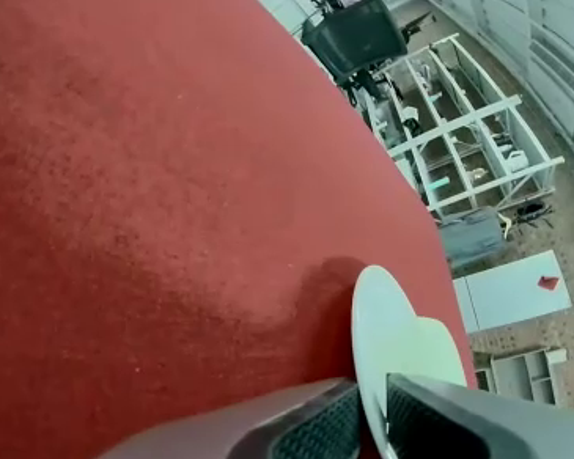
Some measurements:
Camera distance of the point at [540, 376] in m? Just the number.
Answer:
1.08
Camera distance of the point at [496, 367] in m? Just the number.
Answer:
1.43
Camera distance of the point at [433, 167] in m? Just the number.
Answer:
2.50
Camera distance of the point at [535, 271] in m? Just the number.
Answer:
1.16
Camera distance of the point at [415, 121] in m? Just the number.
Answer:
2.45
